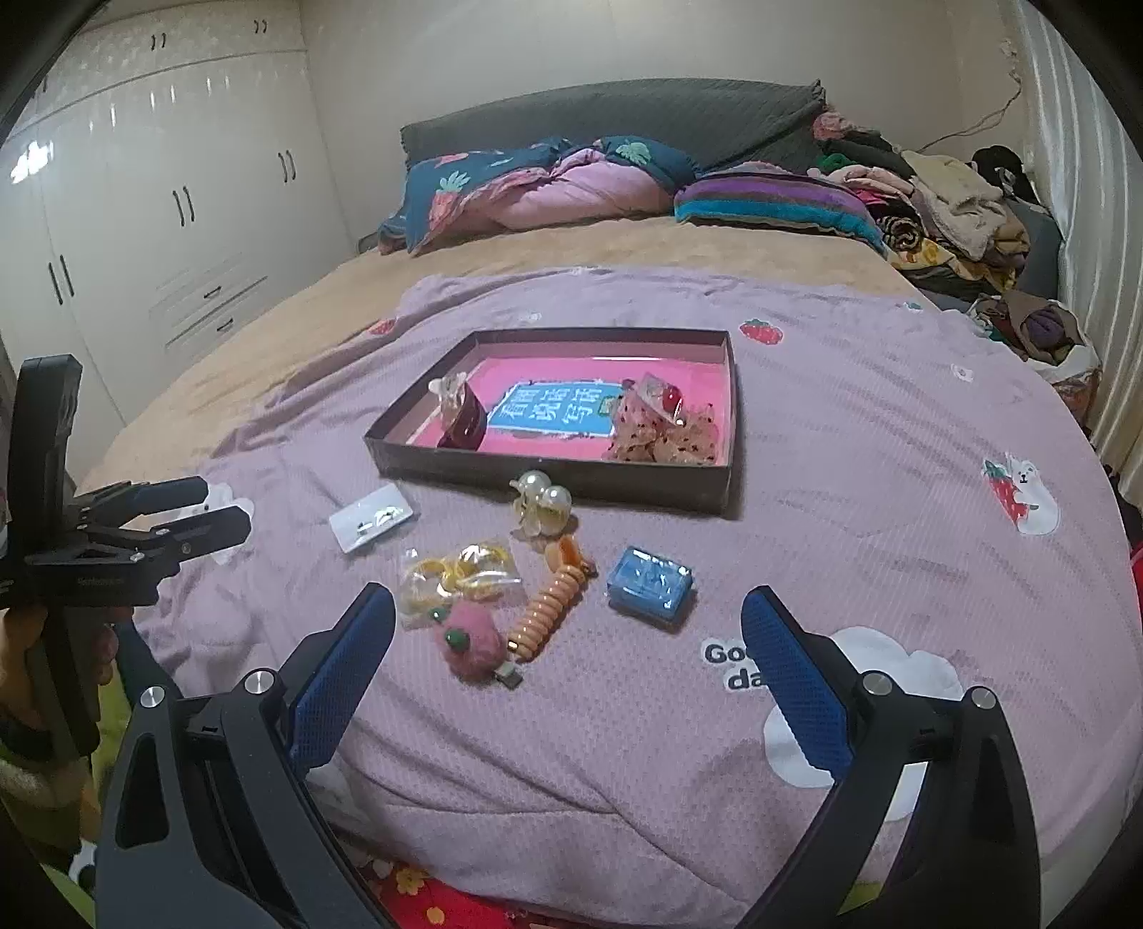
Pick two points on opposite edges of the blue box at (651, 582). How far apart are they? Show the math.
True span ≈ 3.8 cm
Endpoints: (638, 618), (661, 556)
Apparent span = √((661 - 638)² + (618 - 556)²) = 66 px
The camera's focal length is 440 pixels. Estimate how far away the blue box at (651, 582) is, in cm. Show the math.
Depth = focal length × true span / apparent span = 440 × 3.8 / 66 = 25.3 cm
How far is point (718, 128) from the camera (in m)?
1.441
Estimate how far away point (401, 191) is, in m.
2.161
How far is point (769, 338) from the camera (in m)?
0.469
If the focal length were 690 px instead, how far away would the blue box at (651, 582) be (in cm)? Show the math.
Depth = focal length × true span / apparent span = 690 × 3.8 / 66 = 39.7 cm
